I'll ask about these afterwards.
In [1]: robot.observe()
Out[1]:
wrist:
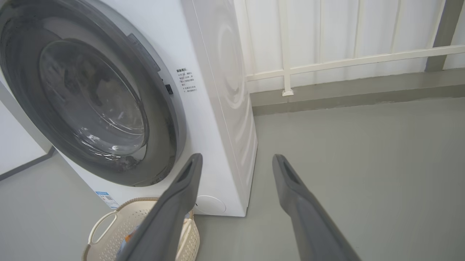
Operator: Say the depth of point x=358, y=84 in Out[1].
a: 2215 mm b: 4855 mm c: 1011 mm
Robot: c
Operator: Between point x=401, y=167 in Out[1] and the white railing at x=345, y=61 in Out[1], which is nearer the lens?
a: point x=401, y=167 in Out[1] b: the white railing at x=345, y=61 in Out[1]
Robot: a
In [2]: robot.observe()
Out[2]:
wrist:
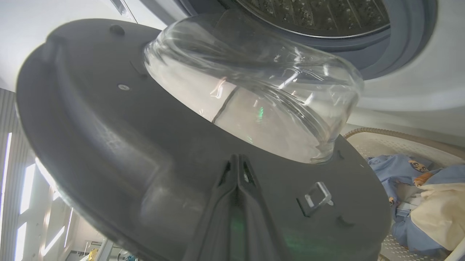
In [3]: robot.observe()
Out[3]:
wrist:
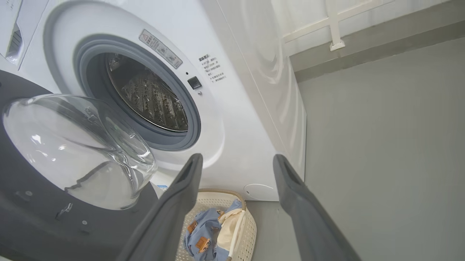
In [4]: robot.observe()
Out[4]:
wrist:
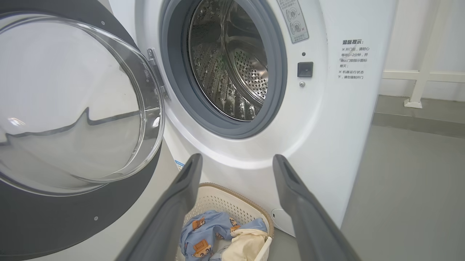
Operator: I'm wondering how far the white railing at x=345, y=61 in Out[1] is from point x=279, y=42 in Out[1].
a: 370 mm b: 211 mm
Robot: a
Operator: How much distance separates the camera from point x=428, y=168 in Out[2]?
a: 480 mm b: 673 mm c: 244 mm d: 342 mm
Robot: d
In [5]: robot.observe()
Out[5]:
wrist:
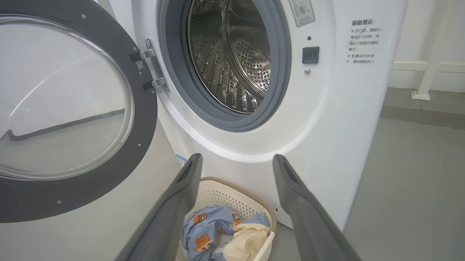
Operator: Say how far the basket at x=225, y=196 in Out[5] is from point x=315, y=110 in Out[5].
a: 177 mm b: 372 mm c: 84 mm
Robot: b
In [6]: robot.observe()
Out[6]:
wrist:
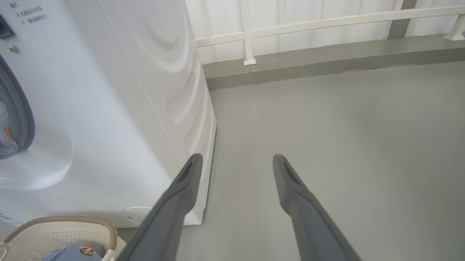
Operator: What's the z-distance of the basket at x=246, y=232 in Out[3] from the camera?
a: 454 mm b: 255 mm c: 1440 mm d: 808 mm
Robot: a
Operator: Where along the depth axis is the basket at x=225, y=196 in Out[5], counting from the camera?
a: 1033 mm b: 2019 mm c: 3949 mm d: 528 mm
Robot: d
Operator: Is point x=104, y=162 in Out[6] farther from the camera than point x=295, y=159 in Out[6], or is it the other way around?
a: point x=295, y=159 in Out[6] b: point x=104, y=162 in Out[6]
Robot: a
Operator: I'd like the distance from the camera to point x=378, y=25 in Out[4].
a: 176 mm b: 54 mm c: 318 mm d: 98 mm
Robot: a
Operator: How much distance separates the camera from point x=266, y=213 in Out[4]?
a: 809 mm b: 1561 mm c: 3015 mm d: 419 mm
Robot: d
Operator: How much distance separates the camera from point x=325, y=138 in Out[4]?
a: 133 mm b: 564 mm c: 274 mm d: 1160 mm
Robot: c
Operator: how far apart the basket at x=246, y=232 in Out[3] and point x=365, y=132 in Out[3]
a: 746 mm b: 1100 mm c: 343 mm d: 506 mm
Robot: d
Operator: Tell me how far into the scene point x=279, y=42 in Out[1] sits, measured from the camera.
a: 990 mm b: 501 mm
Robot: a
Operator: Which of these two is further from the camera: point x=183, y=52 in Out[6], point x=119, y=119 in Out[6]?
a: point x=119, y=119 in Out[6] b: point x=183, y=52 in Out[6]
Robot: b
